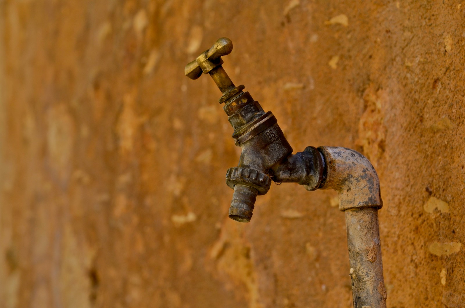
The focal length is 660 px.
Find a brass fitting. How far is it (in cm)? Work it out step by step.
Pixel: (254, 139)
Opposite edges: (207, 50), (278, 181)
Span in the image = √((278 - 207)² + (181 - 50)²) = 149 px
Real span ≈ 10.1 cm
Distance from the camera = focal length × real span / span in the image = 660 × 10.1 / 149 = 44.7 cm
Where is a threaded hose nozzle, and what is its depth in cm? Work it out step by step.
Pixel: (243, 203)
Opposite edges: (238, 221), (246, 185)
Span in the image = √((246 - 238)² + (221 - 185)²) = 37 px
Real span ≈ 2.4 cm
Distance from the camera = focal length × real span / span in the image = 660 × 2.4 / 37 = 42.8 cm
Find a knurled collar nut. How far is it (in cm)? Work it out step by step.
Pixel: (248, 178)
Opposite edges: (226, 173), (271, 184)
Span in the image = √((271 - 226)² + (184 - 173)²) = 46 px
Real span ≈ 3.0 cm
Distance from the camera = focal length × real span / span in the image = 660 × 3.0 / 46 = 43.0 cm
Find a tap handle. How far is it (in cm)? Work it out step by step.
Pixel: (209, 58)
Opposite edges: (187, 75), (231, 41)
Span in the image = √((231 - 187)² + (75 - 41)²) = 56 px
Real span ≈ 3.8 cm
Distance from the camera = focal length × real span / span in the image = 660 × 3.8 / 56 = 44.8 cm
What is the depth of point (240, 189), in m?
0.437
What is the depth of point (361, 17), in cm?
54.1
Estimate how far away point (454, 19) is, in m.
0.478
